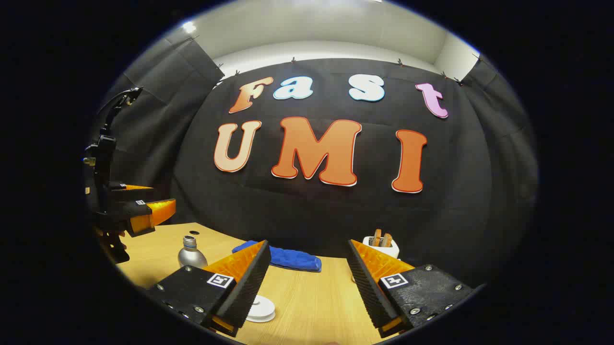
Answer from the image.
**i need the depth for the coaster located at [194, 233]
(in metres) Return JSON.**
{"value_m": 0.550}

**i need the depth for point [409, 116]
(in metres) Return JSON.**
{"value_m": 0.549}

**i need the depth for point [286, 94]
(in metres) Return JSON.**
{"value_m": 0.737}

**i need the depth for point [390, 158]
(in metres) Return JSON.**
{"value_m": 0.542}

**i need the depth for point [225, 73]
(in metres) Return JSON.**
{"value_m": 0.940}

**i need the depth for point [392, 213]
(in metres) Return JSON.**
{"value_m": 0.534}

